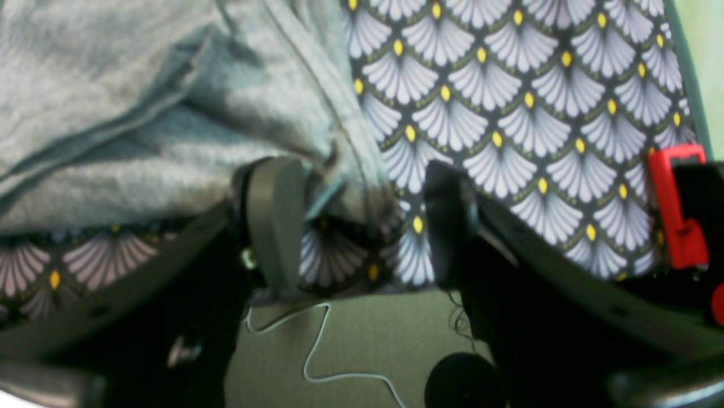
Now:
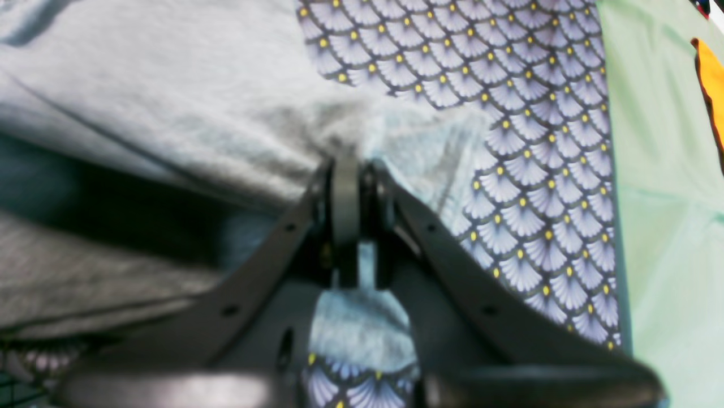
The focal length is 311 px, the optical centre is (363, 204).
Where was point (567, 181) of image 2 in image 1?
out of view
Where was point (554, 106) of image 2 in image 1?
out of view
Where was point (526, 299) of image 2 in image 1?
[535, 80]
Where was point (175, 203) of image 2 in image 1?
out of view
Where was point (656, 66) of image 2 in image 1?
out of view
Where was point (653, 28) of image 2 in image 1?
out of view
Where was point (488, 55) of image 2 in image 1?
out of view
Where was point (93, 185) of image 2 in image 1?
out of view
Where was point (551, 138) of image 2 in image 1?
out of view
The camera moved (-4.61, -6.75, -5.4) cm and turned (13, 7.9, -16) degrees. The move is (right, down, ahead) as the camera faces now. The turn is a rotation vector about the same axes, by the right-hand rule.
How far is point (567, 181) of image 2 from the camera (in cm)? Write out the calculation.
Match in image 1: out of view, so can't triangulate
Depth ≈ 24.7 cm
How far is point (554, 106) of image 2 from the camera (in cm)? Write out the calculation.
Match in image 1: out of view, so can't triangulate
Depth ≈ 26.5 cm
